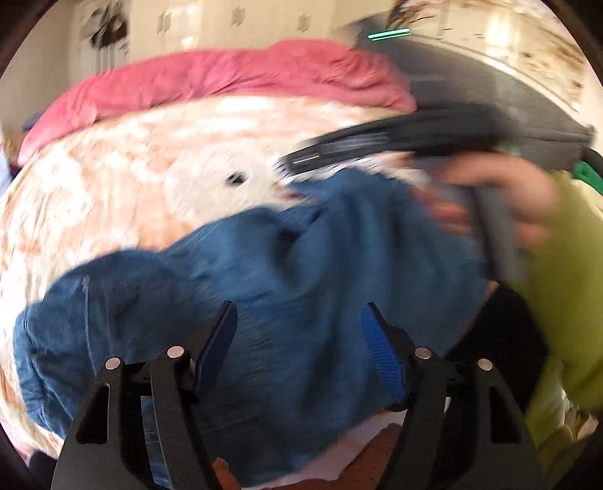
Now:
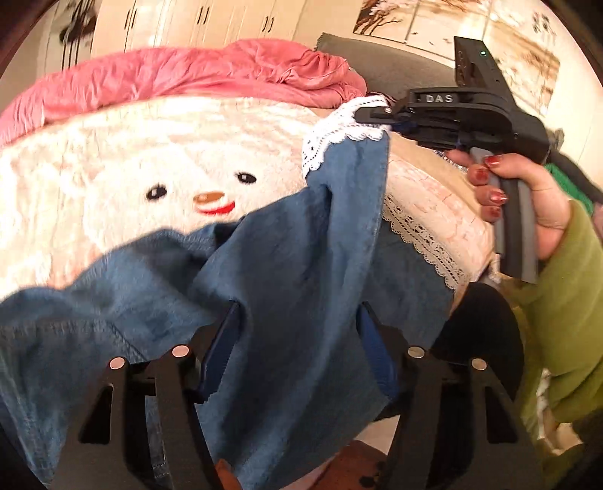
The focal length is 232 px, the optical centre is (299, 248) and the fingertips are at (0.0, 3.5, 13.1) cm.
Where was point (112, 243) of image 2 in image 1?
[203, 219]
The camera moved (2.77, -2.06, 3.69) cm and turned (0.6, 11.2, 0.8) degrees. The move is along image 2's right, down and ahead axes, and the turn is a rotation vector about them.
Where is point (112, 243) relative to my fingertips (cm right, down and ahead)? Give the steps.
Match in image 1: (203, 219)
Lens distortion: too large to triangulate
Depth by eye ~ 15.2 cm
Right of the camera ~ -16.1 cm
Down from the camera ~ -0.5 cm
From the fingertips = (right, down, depth) - fingertips = (-16.1, -0.5, 15.2) - (0.0, 3.5, 13.1) = (-16.1, -4.0, 2.1) cm
Would the fingertips close on that exact spot? no
